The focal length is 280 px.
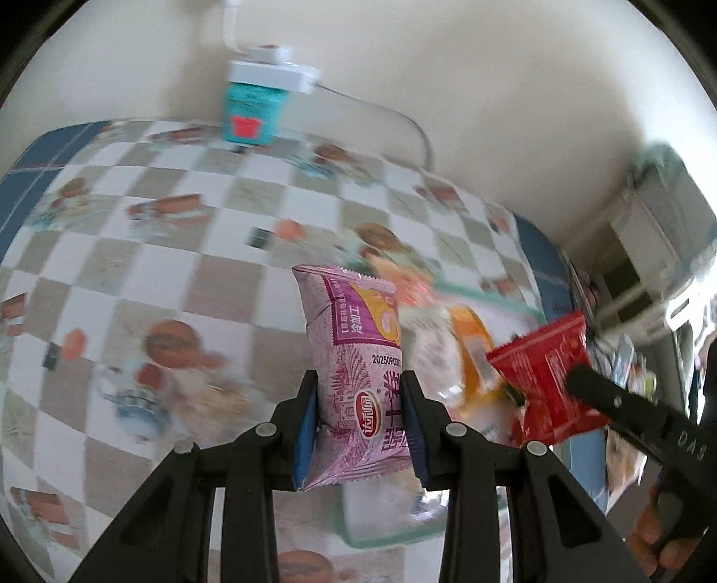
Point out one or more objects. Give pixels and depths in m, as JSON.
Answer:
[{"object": "red packet", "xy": [547, 377], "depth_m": 0.137}, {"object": "pink-purple snack packet", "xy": [354, 368], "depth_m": 0.105}, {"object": "teal box", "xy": [251, 112], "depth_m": 0.275}]

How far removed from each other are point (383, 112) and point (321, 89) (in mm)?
103

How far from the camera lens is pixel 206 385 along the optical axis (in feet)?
0.588

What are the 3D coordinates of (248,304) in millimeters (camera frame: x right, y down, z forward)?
(-92, -3, 222)

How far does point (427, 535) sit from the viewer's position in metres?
0.175

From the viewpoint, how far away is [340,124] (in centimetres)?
37.2

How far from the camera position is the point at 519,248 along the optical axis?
0.446 metres

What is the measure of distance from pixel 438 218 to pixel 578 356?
30.4cm

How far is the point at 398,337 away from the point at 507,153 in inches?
19.15

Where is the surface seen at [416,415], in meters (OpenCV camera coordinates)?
(0.020, 0.036, 0.087)

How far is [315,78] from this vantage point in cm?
26.8

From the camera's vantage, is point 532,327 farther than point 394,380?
Yes

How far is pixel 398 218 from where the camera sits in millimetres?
348

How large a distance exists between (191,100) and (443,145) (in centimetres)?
43.6

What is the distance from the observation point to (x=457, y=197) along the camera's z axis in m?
0.430

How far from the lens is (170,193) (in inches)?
9.47

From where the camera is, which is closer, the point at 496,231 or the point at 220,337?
the point at 220,337

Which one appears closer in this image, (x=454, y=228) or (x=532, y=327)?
(x=532, y=327)
